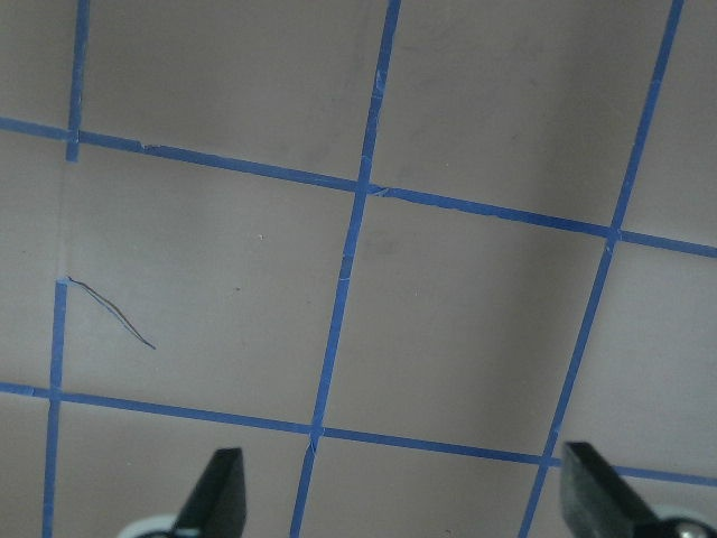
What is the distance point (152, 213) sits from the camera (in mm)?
450

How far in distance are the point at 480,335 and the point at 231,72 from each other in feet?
1.05

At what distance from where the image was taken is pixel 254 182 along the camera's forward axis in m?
0.45

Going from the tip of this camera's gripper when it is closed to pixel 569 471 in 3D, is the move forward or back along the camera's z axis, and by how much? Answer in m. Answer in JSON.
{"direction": "back", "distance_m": 0.021}

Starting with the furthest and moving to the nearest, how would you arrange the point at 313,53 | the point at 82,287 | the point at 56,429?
the point at 56,429, the point at 82,287, the point at 313,53

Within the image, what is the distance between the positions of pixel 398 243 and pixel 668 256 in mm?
256

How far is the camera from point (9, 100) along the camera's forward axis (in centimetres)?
42.2

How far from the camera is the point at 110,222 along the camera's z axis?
450mm

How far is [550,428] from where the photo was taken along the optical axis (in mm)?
523

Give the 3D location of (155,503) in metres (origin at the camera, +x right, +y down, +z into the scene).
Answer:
(-0.204, 0.233, 0.515)

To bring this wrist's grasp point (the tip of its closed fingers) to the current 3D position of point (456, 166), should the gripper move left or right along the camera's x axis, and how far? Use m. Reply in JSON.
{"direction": "right", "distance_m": 0.072}

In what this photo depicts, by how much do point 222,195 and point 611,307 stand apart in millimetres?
375

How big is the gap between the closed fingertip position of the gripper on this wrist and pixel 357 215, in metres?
0.32

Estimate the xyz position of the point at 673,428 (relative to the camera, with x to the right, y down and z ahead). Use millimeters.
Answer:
(321, 164, 533)

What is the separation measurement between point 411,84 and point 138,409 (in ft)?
1.27

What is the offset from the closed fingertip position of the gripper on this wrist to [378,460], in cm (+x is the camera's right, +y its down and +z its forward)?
(0.5, 13.3, 35.9)

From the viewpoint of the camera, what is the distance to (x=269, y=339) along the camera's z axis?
0.48 metres

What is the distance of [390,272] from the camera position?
475mm

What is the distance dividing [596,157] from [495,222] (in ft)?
0.34

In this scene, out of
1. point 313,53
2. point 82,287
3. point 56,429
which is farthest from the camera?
point 56,429

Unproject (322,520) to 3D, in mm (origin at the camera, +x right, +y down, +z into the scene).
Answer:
(-40, 257, 531)

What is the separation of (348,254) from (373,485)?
0.785 ft

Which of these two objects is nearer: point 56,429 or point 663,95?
point 663,95

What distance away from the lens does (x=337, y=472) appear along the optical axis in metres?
0.52

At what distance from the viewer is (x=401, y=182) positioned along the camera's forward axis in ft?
1.50

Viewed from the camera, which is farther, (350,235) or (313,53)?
(350,235)
